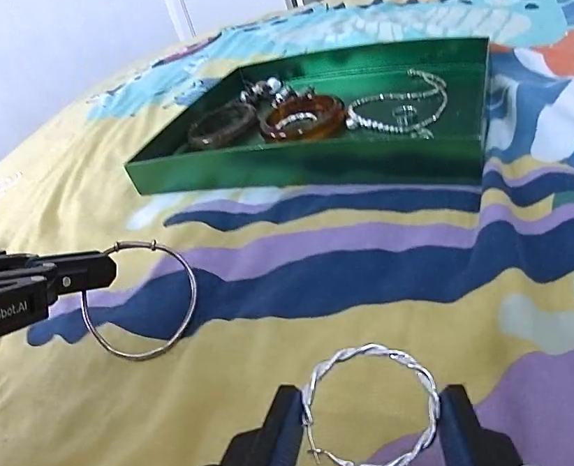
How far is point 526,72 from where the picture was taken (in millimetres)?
311

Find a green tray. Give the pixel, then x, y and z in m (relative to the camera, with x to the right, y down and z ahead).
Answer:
[308, 171], at (0.014, -0.043, 0.294)

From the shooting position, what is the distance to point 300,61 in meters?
0.472

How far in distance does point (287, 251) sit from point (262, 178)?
0.083 meters

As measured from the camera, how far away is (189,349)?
22.3 centimetres

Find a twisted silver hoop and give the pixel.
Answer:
[373, 417]

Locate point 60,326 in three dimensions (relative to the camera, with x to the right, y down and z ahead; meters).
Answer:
(-0.174, 0.063, 0.285)

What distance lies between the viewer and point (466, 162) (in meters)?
0.239

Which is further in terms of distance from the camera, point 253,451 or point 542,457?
point 542,457

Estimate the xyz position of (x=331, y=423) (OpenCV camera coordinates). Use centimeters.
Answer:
(1.6, 7.7, 16.1)

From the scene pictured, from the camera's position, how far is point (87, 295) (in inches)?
11.91

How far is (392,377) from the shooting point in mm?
167

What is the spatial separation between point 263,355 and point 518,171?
0.178 m

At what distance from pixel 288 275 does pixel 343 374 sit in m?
0.075

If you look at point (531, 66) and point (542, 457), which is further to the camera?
point (531, 66)

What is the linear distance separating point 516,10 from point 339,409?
0.642 meters

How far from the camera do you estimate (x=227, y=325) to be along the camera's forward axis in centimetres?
22.7

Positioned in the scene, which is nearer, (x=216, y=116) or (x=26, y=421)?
(x=26, y=421)

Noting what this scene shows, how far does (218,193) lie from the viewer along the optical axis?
1.090 feet
